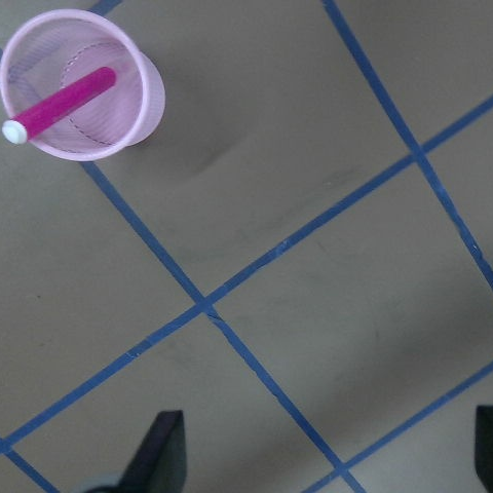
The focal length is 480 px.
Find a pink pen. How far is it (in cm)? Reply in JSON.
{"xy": [28, 123], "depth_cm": 28.8}
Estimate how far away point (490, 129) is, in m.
0.437
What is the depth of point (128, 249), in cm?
42.5
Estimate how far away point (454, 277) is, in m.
0.471
